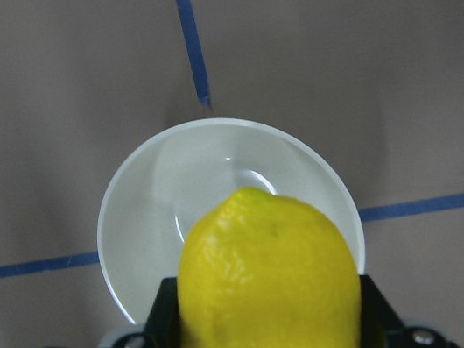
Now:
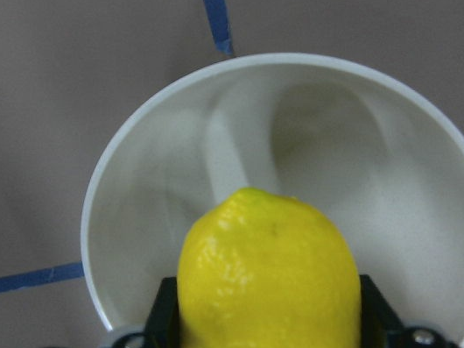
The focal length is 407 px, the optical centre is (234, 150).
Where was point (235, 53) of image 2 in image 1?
[212, 106]
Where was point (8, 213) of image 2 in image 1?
[40, 212]
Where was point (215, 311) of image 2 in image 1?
moved
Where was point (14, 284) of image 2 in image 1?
[40, 267]
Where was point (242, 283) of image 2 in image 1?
moved
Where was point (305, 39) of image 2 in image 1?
[261, 98]
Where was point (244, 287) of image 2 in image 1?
moved
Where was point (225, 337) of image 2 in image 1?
moved
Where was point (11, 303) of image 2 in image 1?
[37, 283]
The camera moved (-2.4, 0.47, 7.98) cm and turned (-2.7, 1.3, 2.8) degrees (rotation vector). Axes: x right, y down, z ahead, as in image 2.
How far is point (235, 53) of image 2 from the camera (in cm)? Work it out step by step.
Match in image 1: (212, 106)
Lens distortion: small
With the camera's turn undone = (212, 106) rotated by (2.7, -1.3, -2.8) degrees = (200, 88)
Shift in x = 200 - 235 = -35 px
Pixels from centre = 200 - 234 = -34 px
Depth = (focal length * move right - pixels from centre * move ahead) / shift = (407 * (-2.4) - (-34) * 7.98) / (-35) = (-976.8 - (-271.32)) / (-35) = -705.48 / (-35) = 20.2 cm
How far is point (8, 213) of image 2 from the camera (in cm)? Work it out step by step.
Match in image 1: (40, 212)
Lens distortion: small
With the camera's turn undone = (40, 212) rotated by (2.7, -1.3, -2.8) degrees = (33, 203)
Shift in x = 33 - 8 = 25 px
Pixels from centre = 33 - 234 = -201 px
Depth = (focal length * move right - pixels from centre * move ahead) / shift = (407 * (-2.4) - (-201) * 7.98) / 25 = (-976.8 - (-1603.98)) / 25 = 627.18 / 25 = 25.1 cm
